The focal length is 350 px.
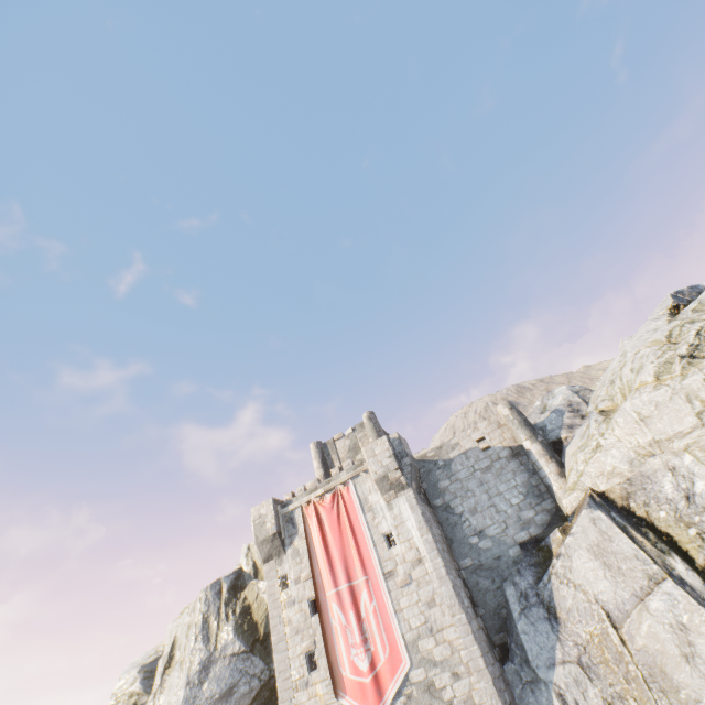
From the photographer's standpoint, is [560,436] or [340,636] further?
[560,436]

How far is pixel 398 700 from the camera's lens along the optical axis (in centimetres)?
1340

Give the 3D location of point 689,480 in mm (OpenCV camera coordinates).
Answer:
(11784, 4494, 12344)

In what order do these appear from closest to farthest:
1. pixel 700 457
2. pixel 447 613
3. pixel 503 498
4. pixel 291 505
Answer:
pixel 700 457
pixel 447 613
pixel 503 498
pixel 291 505

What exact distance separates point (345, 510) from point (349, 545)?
5.24ft

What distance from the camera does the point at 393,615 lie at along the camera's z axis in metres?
14.8

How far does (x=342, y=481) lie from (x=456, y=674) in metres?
8.87

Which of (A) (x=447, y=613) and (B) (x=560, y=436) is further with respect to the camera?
(B) (x=560, y=436)

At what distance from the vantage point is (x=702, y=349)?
44.3 feet

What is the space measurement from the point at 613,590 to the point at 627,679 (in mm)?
2344

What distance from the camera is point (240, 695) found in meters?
16.8

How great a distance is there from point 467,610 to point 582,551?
512 cm

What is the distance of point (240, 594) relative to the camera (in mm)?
21281

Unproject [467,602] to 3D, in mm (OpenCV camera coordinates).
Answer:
(4952, 10733, 15164)

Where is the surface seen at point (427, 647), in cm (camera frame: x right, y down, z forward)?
(295, 1153, 1380)

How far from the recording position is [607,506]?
46.0ft

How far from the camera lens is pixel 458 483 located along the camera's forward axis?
1917cm

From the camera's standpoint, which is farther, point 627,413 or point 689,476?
point 627,413

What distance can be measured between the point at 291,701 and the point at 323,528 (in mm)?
6652

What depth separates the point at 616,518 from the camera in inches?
530

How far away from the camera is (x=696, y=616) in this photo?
1018cm

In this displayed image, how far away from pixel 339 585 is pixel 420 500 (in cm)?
532

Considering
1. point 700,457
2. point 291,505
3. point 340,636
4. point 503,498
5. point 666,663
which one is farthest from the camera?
point 291,505
